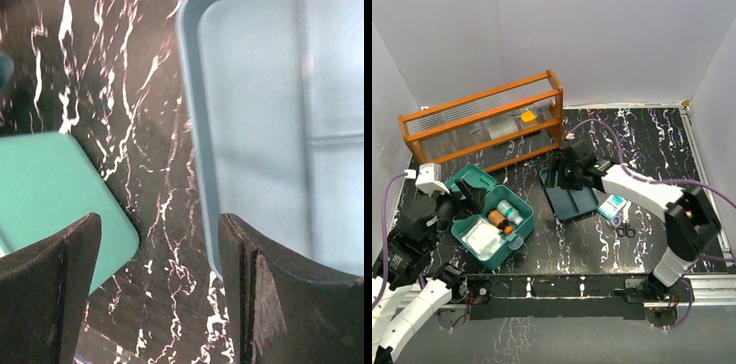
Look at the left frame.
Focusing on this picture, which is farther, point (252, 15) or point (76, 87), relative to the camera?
point (76, 87)

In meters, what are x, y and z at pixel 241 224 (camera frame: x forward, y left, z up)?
(0.122, -0.024, -0.017)

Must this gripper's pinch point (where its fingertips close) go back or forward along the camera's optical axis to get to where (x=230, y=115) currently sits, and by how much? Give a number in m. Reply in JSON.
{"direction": "forward", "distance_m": 0.075}

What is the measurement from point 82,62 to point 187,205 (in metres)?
0.160

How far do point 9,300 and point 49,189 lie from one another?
7.45 inches

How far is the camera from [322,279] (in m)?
0.063

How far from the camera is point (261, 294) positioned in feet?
0.264

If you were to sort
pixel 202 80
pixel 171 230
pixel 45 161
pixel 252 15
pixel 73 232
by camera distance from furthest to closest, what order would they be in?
pixel 171 230, pixel 45 161, pixel 202 80, pixel 252 15, pixel 73 232

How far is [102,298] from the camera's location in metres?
0.346

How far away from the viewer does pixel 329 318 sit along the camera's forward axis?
0.175ft

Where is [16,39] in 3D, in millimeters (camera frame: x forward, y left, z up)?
(297, 168, 145)

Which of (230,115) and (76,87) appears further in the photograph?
(76,87)

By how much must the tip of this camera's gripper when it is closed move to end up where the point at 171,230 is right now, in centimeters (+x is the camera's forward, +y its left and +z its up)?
(12.8, -0.2, -2.7)

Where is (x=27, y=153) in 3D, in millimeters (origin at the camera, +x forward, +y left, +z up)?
(240, 126, 23)

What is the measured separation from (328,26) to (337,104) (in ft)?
0.155

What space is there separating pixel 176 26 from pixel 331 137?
0.453 feet

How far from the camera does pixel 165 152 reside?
25.8 centimetres

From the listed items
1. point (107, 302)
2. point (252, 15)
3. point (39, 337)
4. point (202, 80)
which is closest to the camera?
point (39, 337)

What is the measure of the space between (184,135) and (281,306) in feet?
0.628

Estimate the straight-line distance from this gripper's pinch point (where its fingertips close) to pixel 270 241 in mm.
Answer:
62

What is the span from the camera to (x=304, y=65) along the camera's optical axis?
7.69 inches

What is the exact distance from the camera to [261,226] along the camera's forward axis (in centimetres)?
23.7

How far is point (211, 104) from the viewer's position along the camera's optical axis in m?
0.229

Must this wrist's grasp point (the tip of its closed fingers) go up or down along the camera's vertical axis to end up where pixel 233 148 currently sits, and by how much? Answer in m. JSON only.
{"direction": "up", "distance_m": 0.044}

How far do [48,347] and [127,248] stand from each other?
0.638 feet

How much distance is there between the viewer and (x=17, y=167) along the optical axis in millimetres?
226

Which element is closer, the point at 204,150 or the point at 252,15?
the point at 252,15
